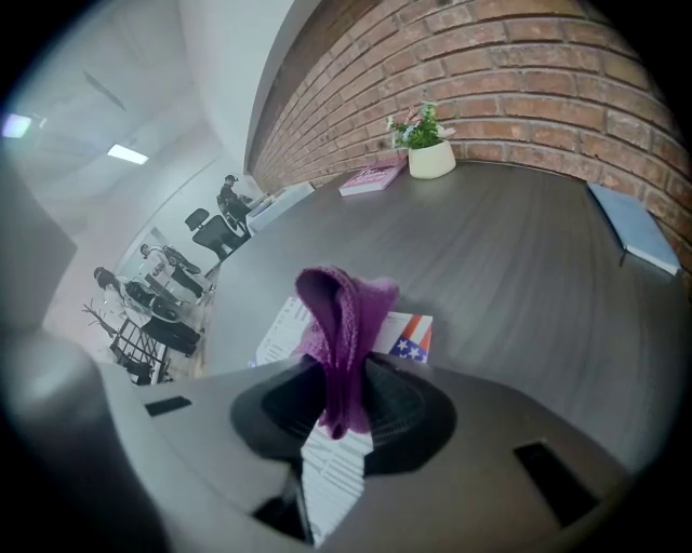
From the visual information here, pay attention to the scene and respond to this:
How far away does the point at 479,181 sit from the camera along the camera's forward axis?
261 millimetres

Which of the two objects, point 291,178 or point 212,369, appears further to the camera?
point 291,178

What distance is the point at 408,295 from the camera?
0.580ft

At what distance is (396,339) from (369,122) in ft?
2.421

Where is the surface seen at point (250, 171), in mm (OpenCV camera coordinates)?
(-1995, -2168, 2851)

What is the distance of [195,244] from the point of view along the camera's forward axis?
305.5cm

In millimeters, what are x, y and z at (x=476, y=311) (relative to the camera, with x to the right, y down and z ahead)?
(126, 37, 129)

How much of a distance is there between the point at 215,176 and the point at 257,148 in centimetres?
224.1

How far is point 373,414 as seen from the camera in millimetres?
78

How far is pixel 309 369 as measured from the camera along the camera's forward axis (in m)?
0.080

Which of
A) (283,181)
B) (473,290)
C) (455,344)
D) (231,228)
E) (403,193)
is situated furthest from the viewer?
(231,228)

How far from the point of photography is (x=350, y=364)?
0.088 m

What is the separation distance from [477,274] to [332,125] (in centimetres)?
88.6

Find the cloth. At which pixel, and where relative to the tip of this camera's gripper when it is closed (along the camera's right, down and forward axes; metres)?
(340, 329), offset (0.005, -0.020, -0.017)

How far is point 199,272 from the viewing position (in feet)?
10.792

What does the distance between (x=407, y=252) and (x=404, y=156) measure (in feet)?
1.616

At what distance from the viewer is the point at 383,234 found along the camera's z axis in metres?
0.274

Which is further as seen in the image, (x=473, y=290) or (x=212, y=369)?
(x=212, y=369)

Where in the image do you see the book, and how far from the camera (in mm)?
(408, 336), 113 mm
